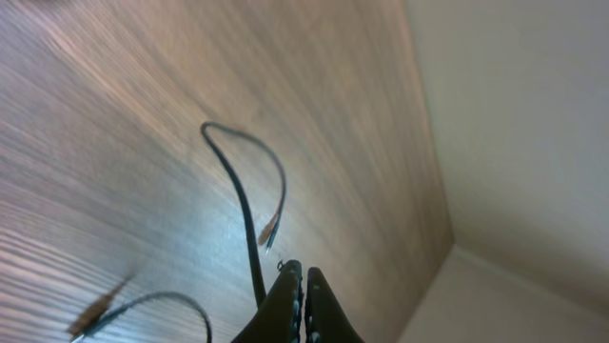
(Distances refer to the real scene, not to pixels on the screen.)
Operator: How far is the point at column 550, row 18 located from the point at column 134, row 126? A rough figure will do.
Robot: 18 in.
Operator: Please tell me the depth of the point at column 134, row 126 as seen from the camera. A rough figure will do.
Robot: 10 in.
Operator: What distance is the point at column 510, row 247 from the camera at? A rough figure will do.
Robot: 34 in.
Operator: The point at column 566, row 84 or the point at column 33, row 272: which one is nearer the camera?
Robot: The point at column 33, row 272.
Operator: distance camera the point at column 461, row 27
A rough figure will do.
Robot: 17 in.
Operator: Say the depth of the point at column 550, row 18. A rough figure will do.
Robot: 14 in.
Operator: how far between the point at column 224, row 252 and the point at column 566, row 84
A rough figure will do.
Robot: 20 in.
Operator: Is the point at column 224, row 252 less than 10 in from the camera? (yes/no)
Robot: No.
